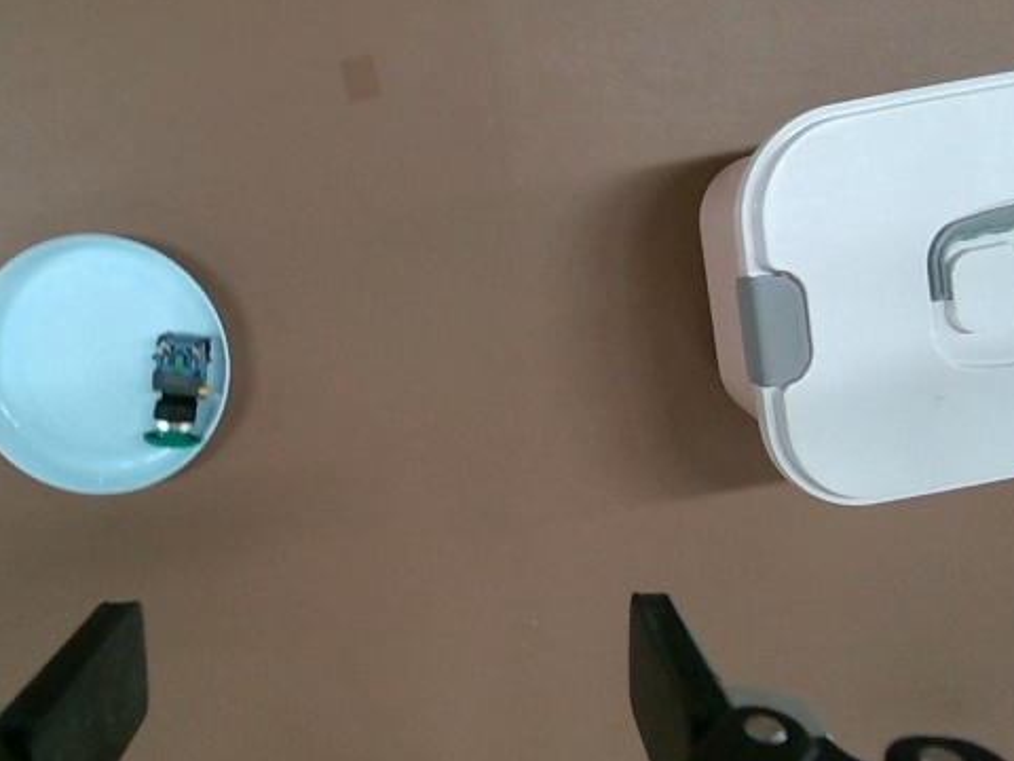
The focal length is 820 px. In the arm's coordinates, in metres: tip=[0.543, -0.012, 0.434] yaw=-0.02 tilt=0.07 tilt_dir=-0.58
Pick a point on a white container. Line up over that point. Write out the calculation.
White container: pixel (909, 248)
Spot straight below the gripper: (394, 311)
Error right in the picture ≈ 0.297 m
Error up in the picture ≈ 0.049 m
Picture right, in the arm's axes = (cos(yaw), sin(yaw)) = (cos(-0.02), sin(-0.02)) = (1.000, -0.020)
Picture up, in the arm's axes = (-sin(yaw), cos(yaw)) = (0.020, 1.000)
Move = error right × picture right + error up × picture up = 0.297 × (1.000, -0.020) + 0.049 × (0.020, 1.000) = (0.298, 0.043) m
Target = tip + move = (0.543, -0.012) + (0.298, 0.043) = (0.841, 0.031) m
Distance to move = √(0.298² + 0.043²) = 0.301 m
Lined up to begin with (within 0.02 m)? 0.301 ≥ 0.02, so no
